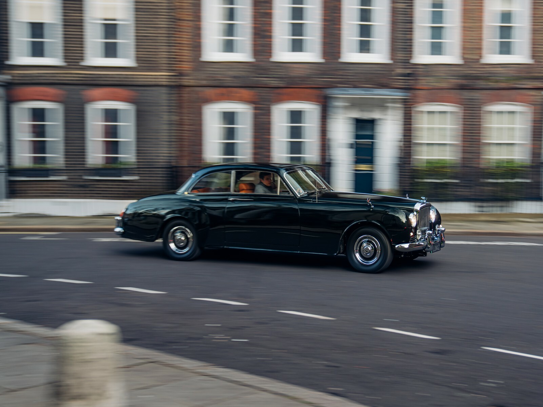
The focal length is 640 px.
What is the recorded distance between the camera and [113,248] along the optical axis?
39.0 ft

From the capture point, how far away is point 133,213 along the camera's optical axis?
1057 centimetres

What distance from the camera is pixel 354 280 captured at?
8694mm

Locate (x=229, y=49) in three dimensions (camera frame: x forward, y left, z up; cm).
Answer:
(1968, 127, 470)

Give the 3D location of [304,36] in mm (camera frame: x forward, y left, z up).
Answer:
(19517, -1015, 5073)

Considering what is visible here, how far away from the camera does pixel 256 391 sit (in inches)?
174

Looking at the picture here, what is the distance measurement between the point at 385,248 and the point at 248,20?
12288 millimetres

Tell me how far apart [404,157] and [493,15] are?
505 centimetres

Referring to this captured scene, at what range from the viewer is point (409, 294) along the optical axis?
25.8ft

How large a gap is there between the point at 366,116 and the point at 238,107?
12.8 ft

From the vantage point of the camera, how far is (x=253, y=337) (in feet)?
19.7

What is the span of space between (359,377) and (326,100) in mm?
15168

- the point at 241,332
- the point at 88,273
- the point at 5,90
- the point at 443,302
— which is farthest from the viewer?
the point at 5,90

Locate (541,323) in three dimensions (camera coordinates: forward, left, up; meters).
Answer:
(6.57, -2.78, -1.24)

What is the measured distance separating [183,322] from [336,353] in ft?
5.82

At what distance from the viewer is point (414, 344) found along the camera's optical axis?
19.0ft

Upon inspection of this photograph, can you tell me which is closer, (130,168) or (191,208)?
(191,208)

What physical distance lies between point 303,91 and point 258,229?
1056cm

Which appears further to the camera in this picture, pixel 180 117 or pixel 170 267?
pixel 180 117

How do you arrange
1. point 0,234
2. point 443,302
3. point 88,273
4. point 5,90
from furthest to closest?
point 5,90
point 0,234
point 88,273
point 443,302

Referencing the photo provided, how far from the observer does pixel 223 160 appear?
19.9 metres

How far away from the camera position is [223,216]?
9.94 m
